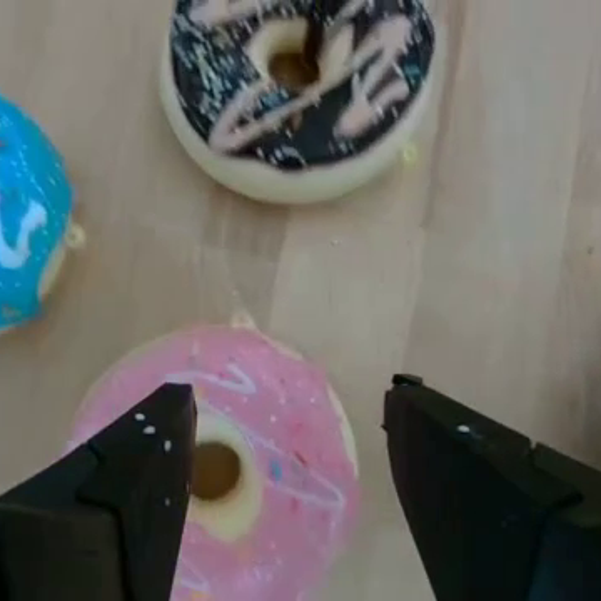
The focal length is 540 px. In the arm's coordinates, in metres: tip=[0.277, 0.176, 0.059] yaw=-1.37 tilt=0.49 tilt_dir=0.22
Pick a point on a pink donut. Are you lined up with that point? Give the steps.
Pink donut: pixel (232, 459)
Spot straight below the gripper: (277, 388)
Error right in the picture: about -0.012 m
Error up in the picture: about -0.021 m
Picture right, in the arm's axes = (cos(yaw), sin(yaw)) = (cos(-1.37), sin(-1.37)) = (0.199, -0.980)
Picture up, in the arm's axes = (-sin(yaw), cos(yaw)) = (0.980, 0.199)
Move = error right * picture right + error up * picture up = -0.012 * (0.199, -0.980) + (-0.021) * (0.980, 0.199) = (-0.023, 0.008) m
New position = tip + move = (0.277, 0.176) + (-0.023, 0.008) = (0.254, 0.184) m
Distance to move = sqrt((-0.023)^2 + 0.008^2) = 0.024 m
Lined up (within 0.02 m)? 0.024 >= 0.02, so no
